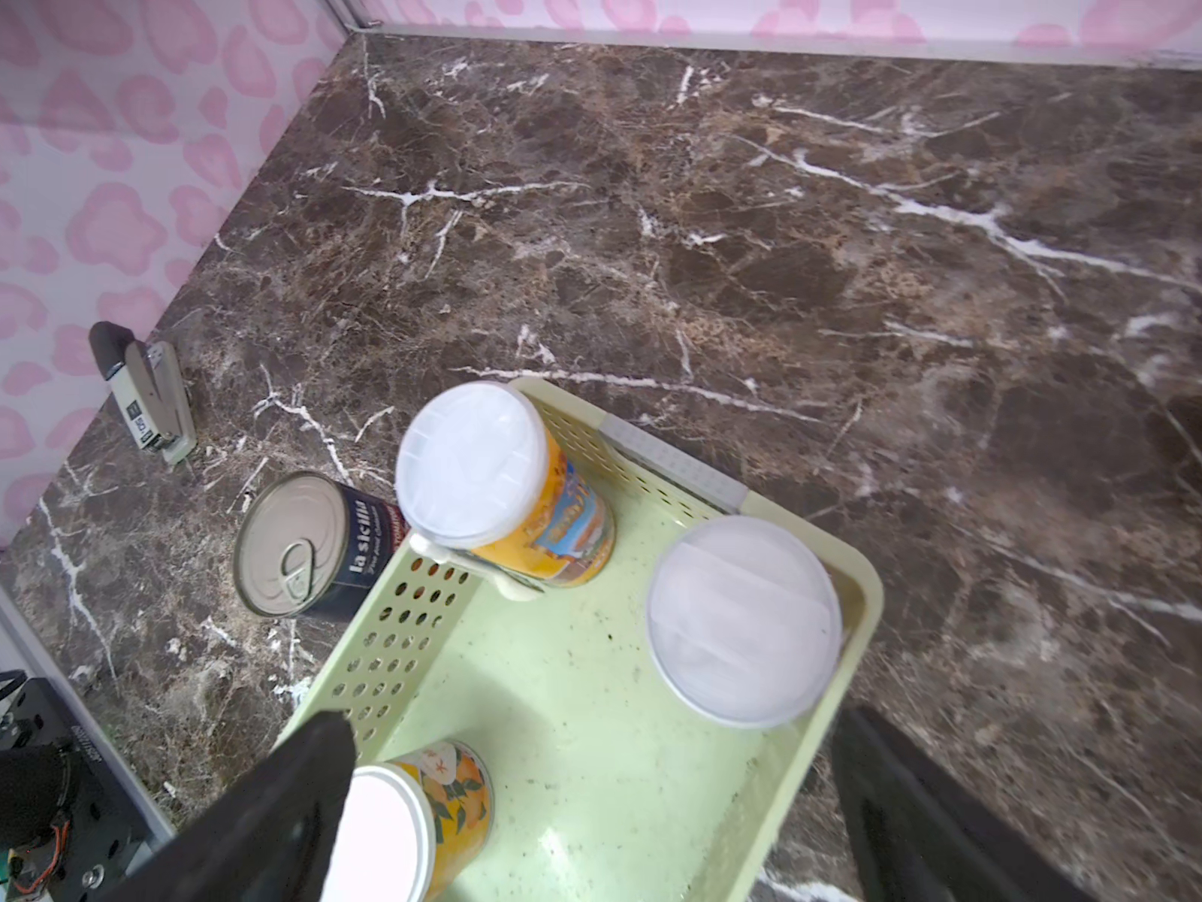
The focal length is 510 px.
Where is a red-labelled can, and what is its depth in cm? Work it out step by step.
Position in the image: (297, 548)
Edge pixels: (241, 524), (377, 579)
Span in pixels = √((377 − 241)² + (579 − 524)²) = 147 px
True span ≈ 8.4 cm
Distance = focal length × true span ÷ span in pixels = 510 × 8.4 ÷ 147 = 29.1 cm
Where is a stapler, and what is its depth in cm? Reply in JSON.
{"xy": [143, 400], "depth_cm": 46.4}
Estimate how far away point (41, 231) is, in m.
0.504
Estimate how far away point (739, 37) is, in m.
0.429
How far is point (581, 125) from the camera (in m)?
0.455
